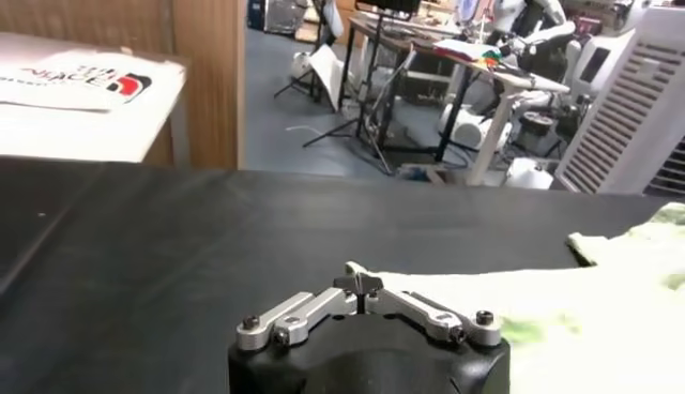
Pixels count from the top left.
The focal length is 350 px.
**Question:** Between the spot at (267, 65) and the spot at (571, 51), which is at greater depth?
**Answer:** The spot at (267, 65).

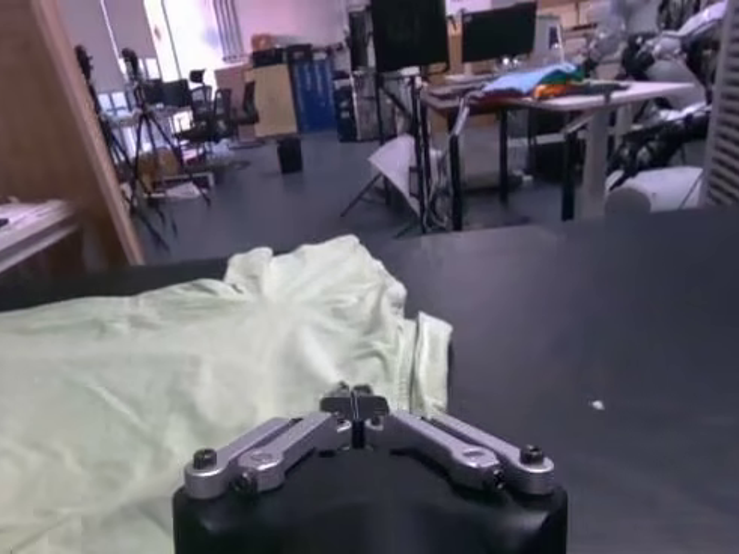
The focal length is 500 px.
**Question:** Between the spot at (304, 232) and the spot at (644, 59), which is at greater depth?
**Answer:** The spot at (304, 232).

